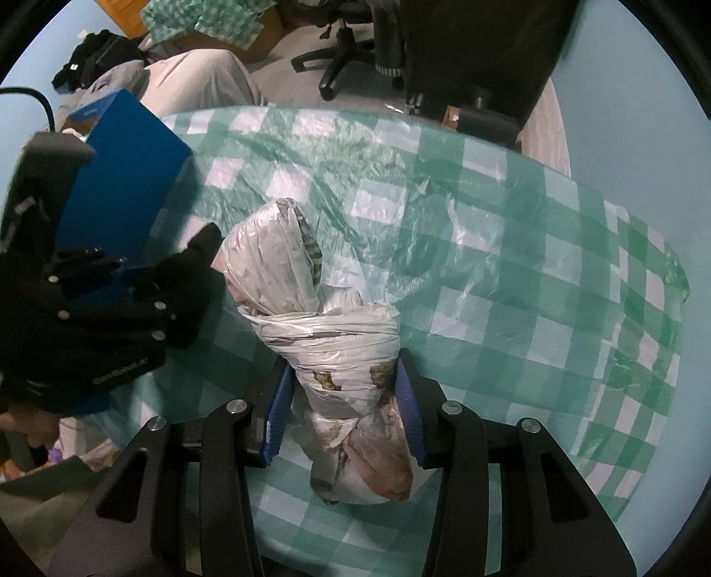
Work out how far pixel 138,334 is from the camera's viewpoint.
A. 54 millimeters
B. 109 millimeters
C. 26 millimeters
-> B
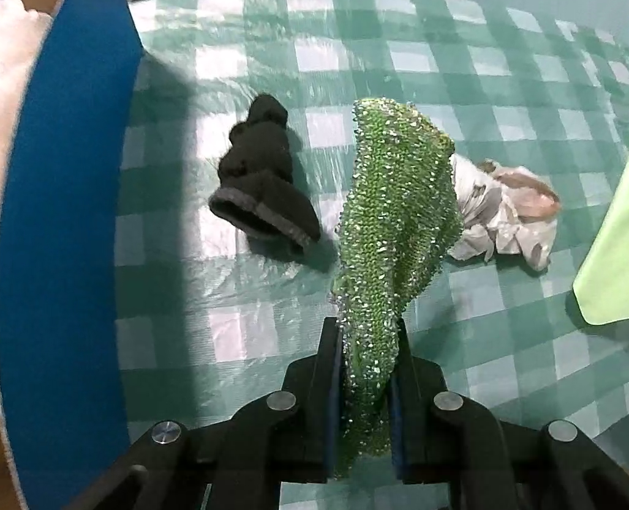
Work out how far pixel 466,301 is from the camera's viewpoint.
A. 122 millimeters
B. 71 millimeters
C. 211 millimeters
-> C
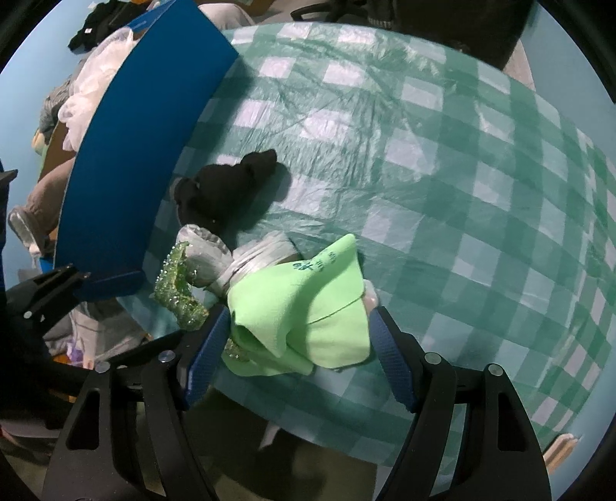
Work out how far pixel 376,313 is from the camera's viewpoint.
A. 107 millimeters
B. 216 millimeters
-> A
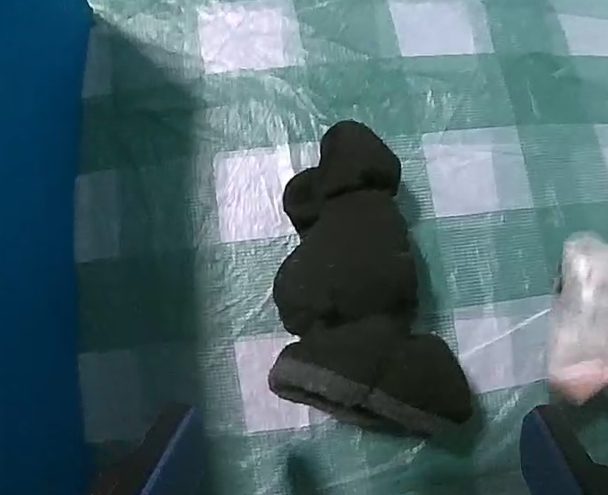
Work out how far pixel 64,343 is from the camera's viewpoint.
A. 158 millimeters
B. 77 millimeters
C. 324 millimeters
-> A
